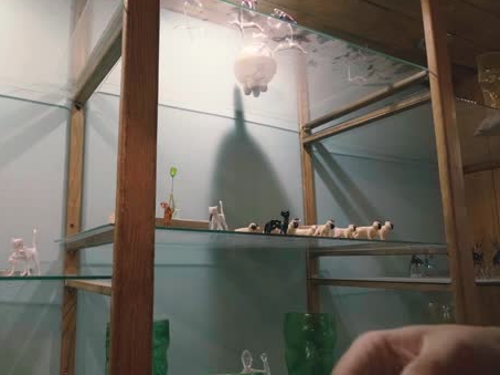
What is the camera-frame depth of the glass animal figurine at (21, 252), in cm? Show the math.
Edges: (33, 229), (32, 275)
Actual span across the line of sight ≈ 9.9 cm
Span in pixels = √((33 - 32)² + (275 - 229)²) = 46 px
Focal length ≈ 420 px
Distance = focal length · actual span / span in pixels = 420 · 9.9 / 46 = 90.4 cm
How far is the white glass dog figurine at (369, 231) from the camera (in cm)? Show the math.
Edges: (355, 235), (381, 226)
Actual span across the line of sight ≈ 7.0 cm
Span in pixels = √((381 - 355)² + (235 - 226)²) = 28 px
Distance = focal length · actual span / span in pixels = 420 · 7.0 / 28 = 105.0 cm
